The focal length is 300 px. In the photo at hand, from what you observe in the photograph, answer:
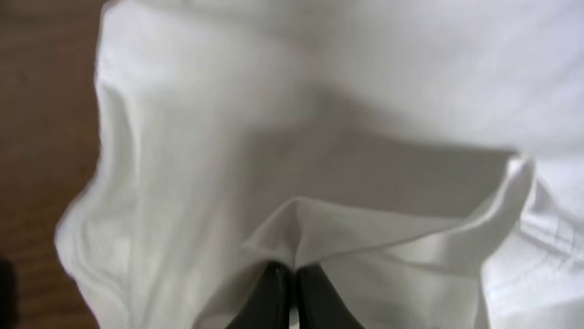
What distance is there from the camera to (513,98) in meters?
0.14

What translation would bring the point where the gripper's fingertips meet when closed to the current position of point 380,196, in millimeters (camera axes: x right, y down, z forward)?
(43, -18, 49)

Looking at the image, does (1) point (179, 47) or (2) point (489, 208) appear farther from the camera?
(1) point (179, 47)

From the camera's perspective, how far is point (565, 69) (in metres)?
0.14

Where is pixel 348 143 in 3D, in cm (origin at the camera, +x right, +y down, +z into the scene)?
(2.7, -1.1, 15.0)

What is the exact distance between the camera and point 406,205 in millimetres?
140

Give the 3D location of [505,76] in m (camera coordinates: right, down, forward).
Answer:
(0.099, -0.042, 0.138)

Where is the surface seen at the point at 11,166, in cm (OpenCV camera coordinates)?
(-17.9, 0.1, 18.6)

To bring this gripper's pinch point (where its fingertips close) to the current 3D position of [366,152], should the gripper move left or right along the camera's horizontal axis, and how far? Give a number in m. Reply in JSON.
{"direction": "right", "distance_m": 0.037}

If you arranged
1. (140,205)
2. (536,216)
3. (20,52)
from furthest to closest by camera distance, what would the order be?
(20,52) → (140,205) → (536,216)

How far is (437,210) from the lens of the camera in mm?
136

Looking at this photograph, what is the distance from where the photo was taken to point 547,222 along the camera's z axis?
0.12 meters

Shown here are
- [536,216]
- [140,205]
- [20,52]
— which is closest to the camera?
[536,216]

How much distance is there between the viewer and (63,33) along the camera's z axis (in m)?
0.19

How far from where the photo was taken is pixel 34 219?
177 mm

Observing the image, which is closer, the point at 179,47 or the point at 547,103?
the point at 547,103

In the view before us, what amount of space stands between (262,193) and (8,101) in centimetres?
18.7

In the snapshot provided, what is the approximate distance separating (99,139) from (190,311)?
0.370 ft

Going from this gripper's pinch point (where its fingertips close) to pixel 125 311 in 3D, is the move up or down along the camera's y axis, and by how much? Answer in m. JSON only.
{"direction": "down", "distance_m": 0.040}

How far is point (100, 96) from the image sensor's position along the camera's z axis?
6.82 inches

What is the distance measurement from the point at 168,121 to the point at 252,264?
0.09m

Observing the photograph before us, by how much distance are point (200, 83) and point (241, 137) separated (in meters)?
0.04

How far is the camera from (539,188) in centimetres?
12.8

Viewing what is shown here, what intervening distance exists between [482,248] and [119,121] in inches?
7.74

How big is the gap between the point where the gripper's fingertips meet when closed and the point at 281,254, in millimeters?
46

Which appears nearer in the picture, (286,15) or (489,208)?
(489,208)

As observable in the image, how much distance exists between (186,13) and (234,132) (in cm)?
8.2
